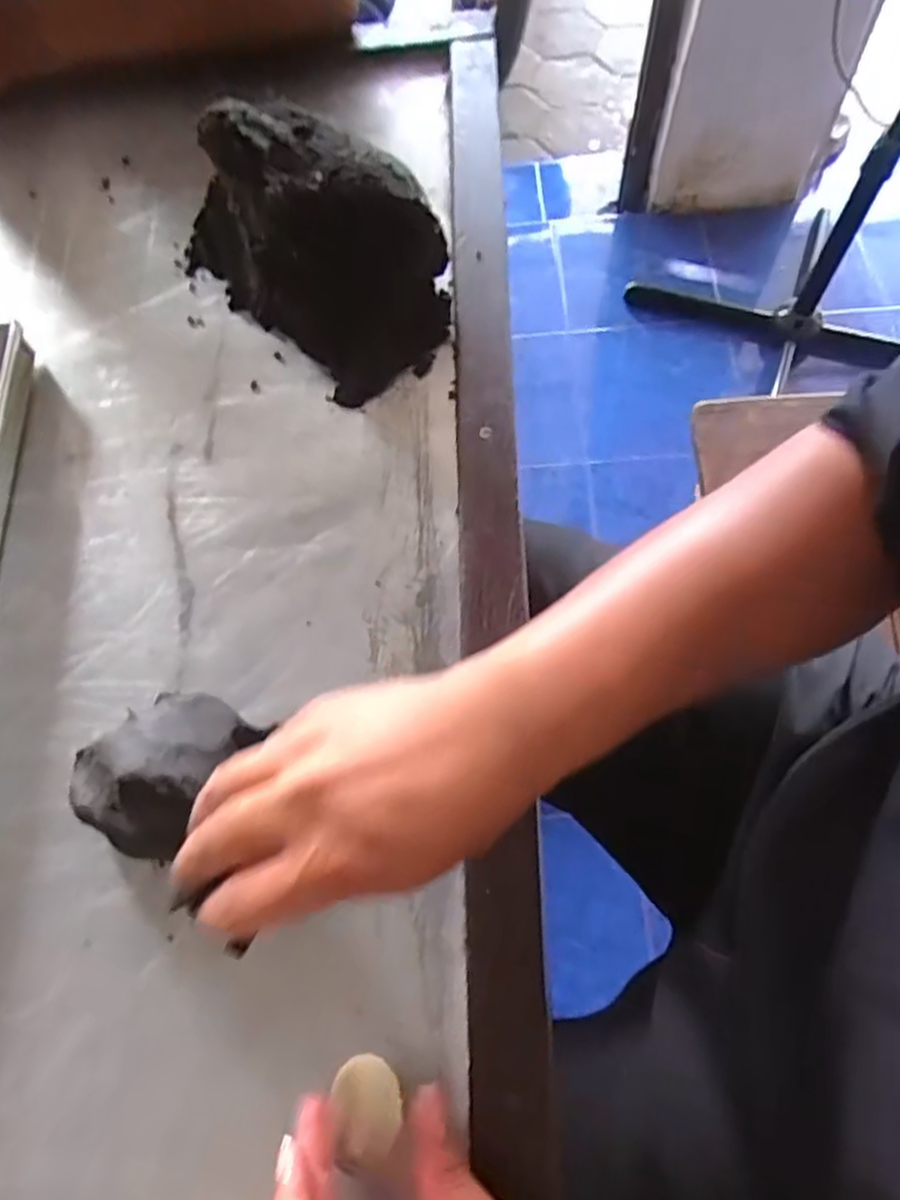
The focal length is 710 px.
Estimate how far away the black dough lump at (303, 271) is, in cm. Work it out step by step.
Edges: (197, 120), (446, 340)
True size ≈ 20.9 cm
Apparent size = sqrt((446 - 197)^2 + (340 - 120)^2) = 332 px
Depth = focal length * true size / apparent size = 710 * 20.9 / 332 = 44.7 cm
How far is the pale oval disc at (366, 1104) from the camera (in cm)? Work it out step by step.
Edges: (358, 1054), (376, 1165)
True size ≈ 4.6 cm
Apparent size = sqrt((376 - 358)^2 + (1165 - 1054)^2) = 112 px
Depth = focal length * true size / apparent size = 710 * 4.6 / 112 = 29.2 cm
